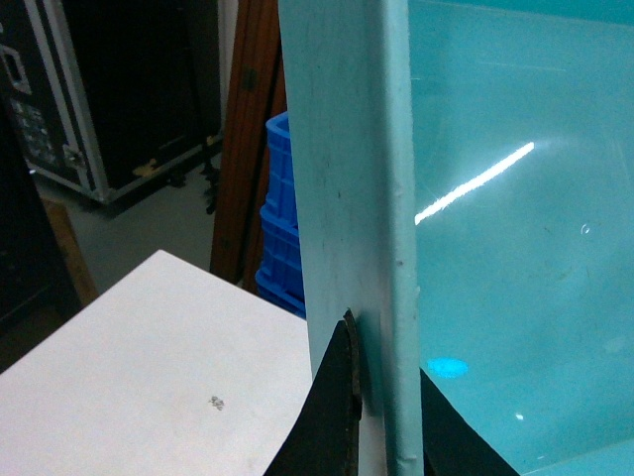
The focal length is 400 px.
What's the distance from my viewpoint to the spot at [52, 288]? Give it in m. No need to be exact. Roughly 0.81 metres.
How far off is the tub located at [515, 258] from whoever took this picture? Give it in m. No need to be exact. Roughly 0.18 metres.
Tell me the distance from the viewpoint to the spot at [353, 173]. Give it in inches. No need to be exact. Roughly 3 inches.
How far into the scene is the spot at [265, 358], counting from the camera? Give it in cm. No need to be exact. Roughly 52 centimetres.
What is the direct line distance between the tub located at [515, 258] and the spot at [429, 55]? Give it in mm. Roughly 96 millimetres.
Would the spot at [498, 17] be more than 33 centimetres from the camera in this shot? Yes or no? No.
